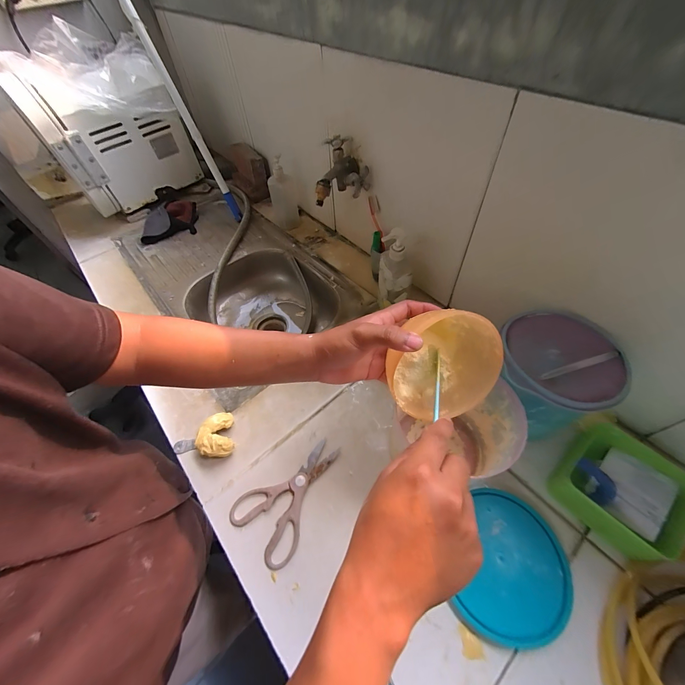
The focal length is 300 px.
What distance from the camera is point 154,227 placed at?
3.025ft

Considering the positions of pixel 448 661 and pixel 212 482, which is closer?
pixel 448 661

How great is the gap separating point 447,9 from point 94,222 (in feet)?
3.753

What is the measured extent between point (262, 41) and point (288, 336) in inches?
31.17

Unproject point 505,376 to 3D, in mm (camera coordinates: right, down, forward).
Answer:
(222, 46, 409)

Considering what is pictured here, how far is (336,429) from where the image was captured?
53.6 centimetres

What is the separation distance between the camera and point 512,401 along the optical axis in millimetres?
409

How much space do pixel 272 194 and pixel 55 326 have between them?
721mm

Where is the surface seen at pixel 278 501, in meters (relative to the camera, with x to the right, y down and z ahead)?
(-0.100, 0.247, 0.470)

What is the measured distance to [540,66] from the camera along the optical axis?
33.8 centimetres

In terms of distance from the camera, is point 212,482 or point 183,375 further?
point 212,482

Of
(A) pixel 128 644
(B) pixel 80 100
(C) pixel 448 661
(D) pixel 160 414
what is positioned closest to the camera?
(A) pixel 128 644

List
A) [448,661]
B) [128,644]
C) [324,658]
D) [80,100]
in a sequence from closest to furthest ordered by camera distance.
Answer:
[324,658] < [128,644] < [448,661] < [80,100]

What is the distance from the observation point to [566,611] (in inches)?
14.79

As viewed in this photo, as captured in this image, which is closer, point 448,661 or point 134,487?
point 134,487

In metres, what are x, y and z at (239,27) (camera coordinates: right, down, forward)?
(-0.248, -0.753, 0.713)

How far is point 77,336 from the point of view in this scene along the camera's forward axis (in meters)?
0.274

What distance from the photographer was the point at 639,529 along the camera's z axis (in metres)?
0.394

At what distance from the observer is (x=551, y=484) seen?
44.7 centimetres

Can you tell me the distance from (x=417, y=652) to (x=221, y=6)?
130.6cm

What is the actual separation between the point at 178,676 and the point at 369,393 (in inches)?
18.86

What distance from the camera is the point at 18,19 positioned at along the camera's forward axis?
789 millimetres

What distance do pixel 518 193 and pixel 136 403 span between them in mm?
1578
